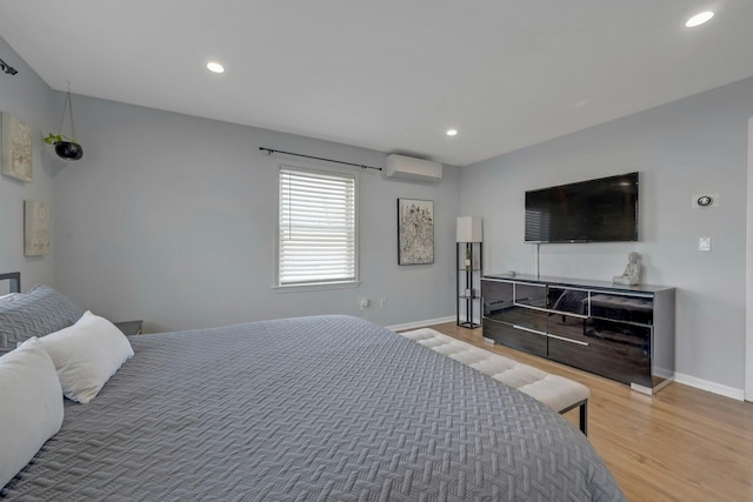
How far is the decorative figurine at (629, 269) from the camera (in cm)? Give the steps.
Opposite edges: (632, 251), (632, 285)
Real span ≈ 31.8 cm
Apparent span = 285 − 251 = 34 px
Focal length ≈ 310 px
Depth = focal length × real span / apparent span = 310 × 31.8 / 34 = 289.9 cm
